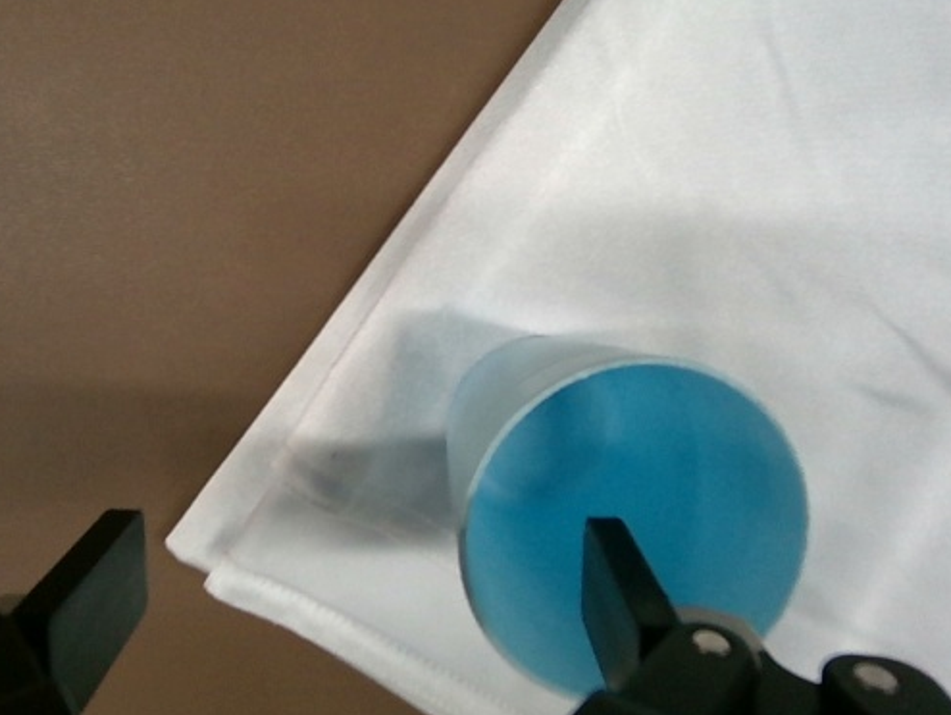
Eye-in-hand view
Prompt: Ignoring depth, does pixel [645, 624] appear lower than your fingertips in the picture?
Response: yes

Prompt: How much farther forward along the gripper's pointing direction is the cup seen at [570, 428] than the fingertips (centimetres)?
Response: 7.1 centimetres

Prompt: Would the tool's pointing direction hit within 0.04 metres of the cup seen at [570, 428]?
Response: no

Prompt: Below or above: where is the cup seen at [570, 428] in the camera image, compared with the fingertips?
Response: above

